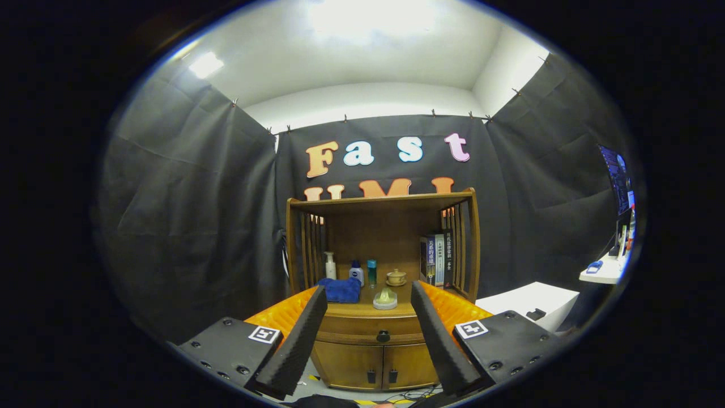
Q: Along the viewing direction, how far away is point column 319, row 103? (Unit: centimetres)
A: 188.3
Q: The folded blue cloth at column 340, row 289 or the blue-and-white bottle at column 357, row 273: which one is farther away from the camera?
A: blue-and-white bottle
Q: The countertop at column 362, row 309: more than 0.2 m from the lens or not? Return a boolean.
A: True
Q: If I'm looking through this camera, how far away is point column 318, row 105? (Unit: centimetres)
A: 187.9
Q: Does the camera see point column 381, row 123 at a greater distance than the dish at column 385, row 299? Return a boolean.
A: True
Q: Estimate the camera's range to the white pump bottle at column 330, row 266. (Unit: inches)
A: 30.7
